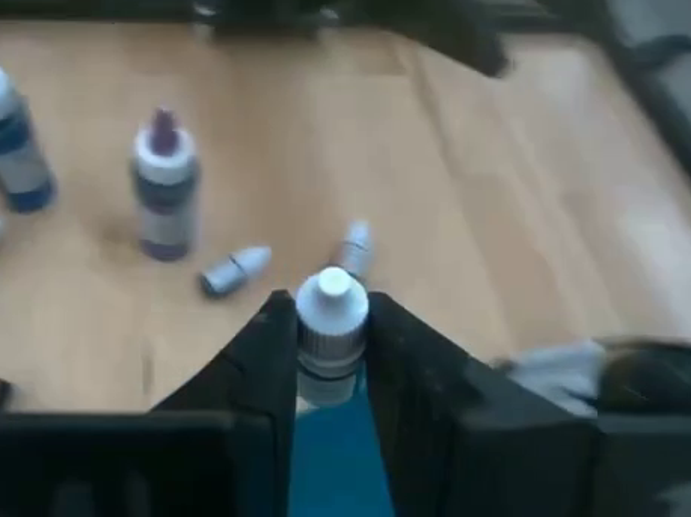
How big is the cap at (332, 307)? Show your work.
Actual size ~ 2.2 cm
Edges: (332, 267), (332, 377)
Apparent size = 377 - 267 = 110 px
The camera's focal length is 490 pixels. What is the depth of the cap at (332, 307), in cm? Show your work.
Distance = focal length * actual size / apparent size = 490 * 2.2 / 110 = 9.8 cm
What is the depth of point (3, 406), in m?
0.243
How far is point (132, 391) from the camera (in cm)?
26.8
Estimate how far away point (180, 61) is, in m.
0.386
